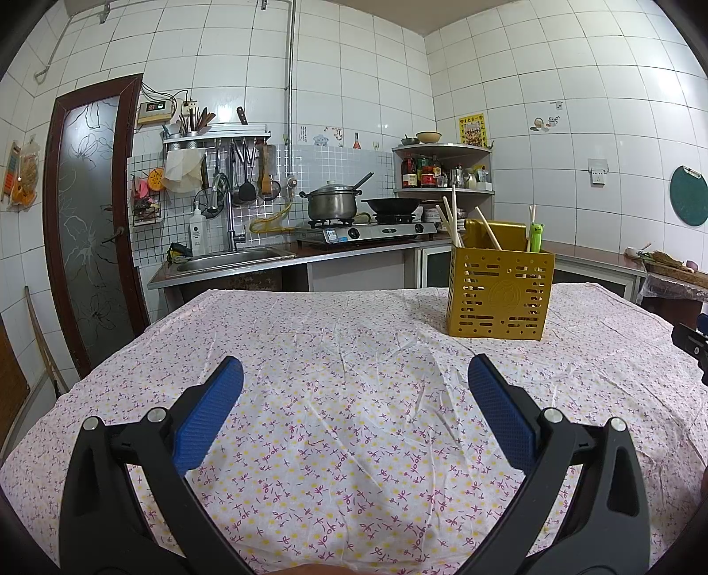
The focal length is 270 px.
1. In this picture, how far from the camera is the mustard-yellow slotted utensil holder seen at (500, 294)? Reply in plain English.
Along the camera's viewing axis, the mustard-yellow slotted utensil holder seen at (500, 294) is 34.4 cm out.
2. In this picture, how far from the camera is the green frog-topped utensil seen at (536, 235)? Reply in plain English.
Along the camera's viewing axis, the green frog-topped utensil seen at (536, 235) is 36.4 cm out.
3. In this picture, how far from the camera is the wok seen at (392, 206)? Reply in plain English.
Along the camera's viewing axis, the wok seen at (392, 206) is 147.1 cm out.
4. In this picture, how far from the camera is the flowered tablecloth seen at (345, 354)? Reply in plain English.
Along the camera's viewing axis, the flowered tablecloth seen at (345, 354) is 34.0 cm out.
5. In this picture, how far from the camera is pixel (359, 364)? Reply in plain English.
Along the camera's viewing axis, pixel (359, 364) is 31.7 cm out.
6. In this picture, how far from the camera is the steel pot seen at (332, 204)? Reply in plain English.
Along the camera's viewing axis, the steel pot seen at (332, 204) is 125.9 cm out.
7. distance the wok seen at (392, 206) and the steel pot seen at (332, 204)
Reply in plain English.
distance from the wok seen at (392, 206) to the steel pot seen at (332, 204) is roughly 38.3 cm
